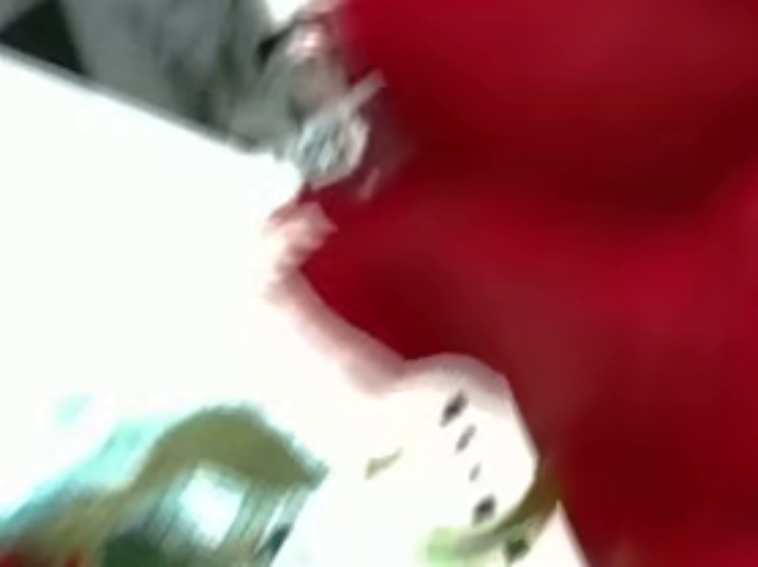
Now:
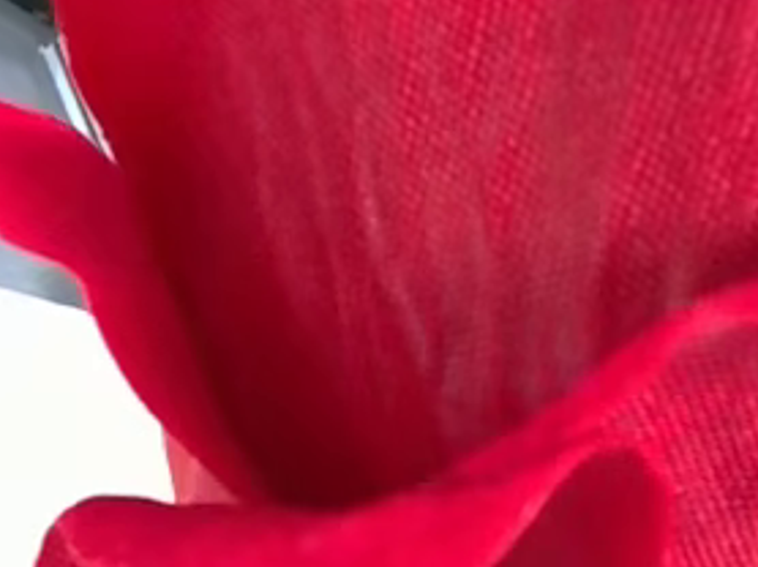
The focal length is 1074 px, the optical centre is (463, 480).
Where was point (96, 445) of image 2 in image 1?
[63, 216]
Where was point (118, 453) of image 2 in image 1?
[84, 227]
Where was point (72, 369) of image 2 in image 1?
[34, 136]
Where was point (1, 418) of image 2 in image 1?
out of view
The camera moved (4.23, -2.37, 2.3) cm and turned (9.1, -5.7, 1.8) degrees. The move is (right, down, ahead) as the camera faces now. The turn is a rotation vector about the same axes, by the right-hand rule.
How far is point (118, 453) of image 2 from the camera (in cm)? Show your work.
In image 1: (84, 227)
Lens distortion: small
Corrected for the turn = (84, 227) rotated by (-9.1, 5.7, -1.8) degrees = (203, 416)
Parallax in x = 203 - 118 = 85 px
Pixels from centre = 203 - 463 = -260 px
Depth = (focal length * move right - pixels from centre * move ahead) / parallax = (1074 * 4.23 - (-260) * 2.3) / 85 = (4543.02 - (-598)) / 85 = 5141.02 / 85 = 60.5 cm
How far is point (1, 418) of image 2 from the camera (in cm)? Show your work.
In image 1: out of view, so can't triangulate
Estimated depth ~ 54.2 cm
